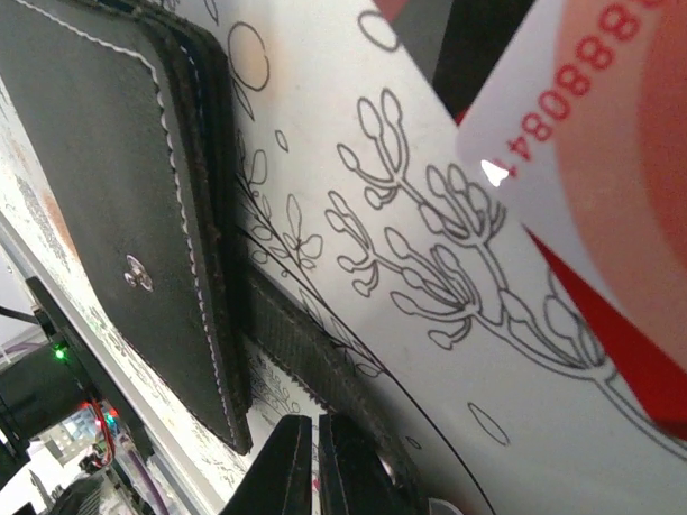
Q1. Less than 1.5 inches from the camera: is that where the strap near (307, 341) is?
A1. no

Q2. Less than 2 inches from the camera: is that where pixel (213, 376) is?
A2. no

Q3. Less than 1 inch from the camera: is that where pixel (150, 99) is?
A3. no

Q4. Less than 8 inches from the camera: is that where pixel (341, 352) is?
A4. yes

